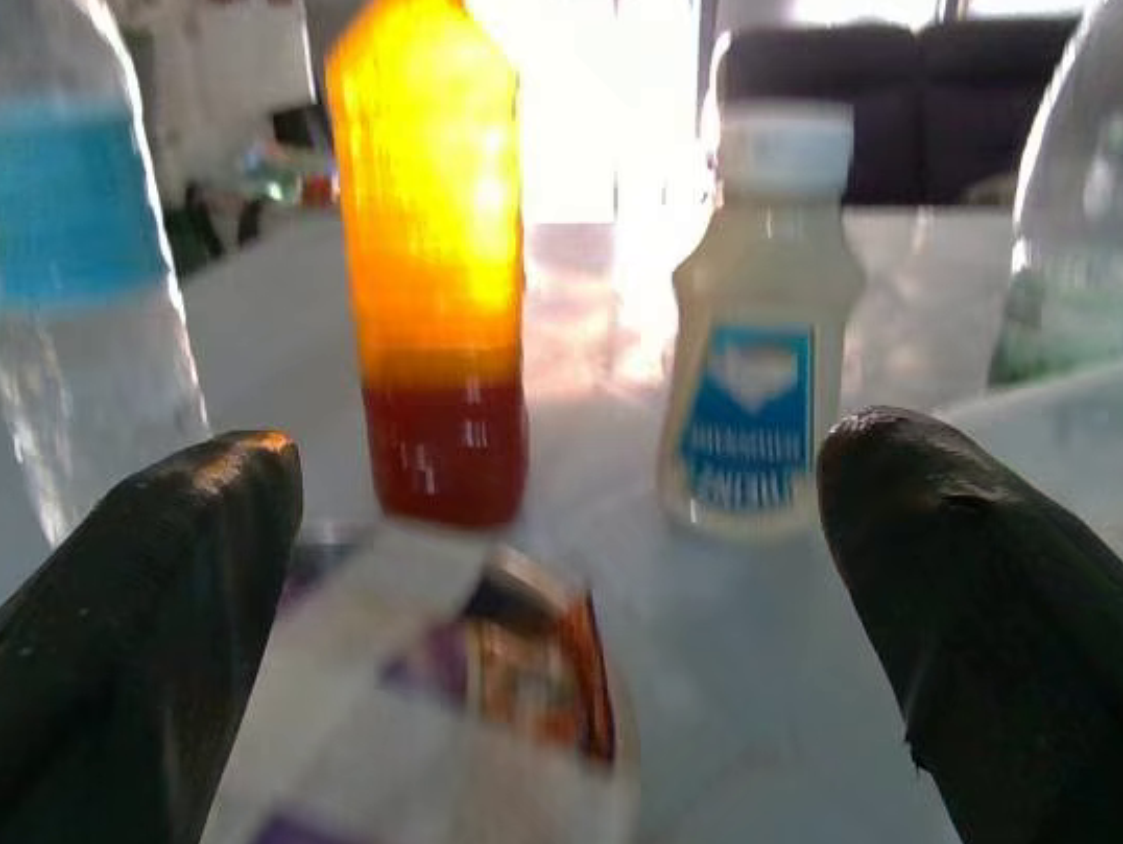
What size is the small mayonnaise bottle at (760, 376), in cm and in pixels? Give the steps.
True size ≈ 13.8 cm
Endpoints: (746, 537), (784, 104)
Apparent size = √((784 - 746)² + (537 - 104)²) = 435 px
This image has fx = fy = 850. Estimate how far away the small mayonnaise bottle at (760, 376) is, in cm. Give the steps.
Depth = focal length × true size / apparent size = 850 × 13.8 / 435 = 27.0 cm
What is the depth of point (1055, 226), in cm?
25.8
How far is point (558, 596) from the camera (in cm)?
22.2
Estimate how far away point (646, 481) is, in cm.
34.2
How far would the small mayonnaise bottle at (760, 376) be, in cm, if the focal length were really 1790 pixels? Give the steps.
Depth = focal length × true size / apparent size = 1790 × 13.8 / 435 = 56.8 cm
